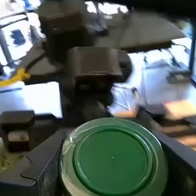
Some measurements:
<question>Please tell me whether the white sheet at (38,99) or pixel (93,123) is farther from the camera.</question>
<answer>the white sheet at (38,99)</answer>
<question>From the camera, how far is the round green lid at (112,159)?</question>
<answer>7.8 centimetres</answer>
<question>At what distance from the camera does pixel (29,95) appear?</question>
<answer>259.5 centimetres</answer>
<question>Is pixel (10,157) further away from the camera than pixel (31,173)?</question>
<answer>yes</answer>
<question>I'm trying to figure out if pixel (2,157) or pixel (188,79) is closer to the camera. Which?</question>
<answer>pixel (2,157)</answer>
<question>What is the distance between the white sheet at (38,99) and the round green lid at (112,159), measured point to point?</question>
<answer>251.2 centimetres</answer>
<question>I'd like the distance from the camera to pixel (194,148).</question>
<answer>62.1 centimetres</answer>
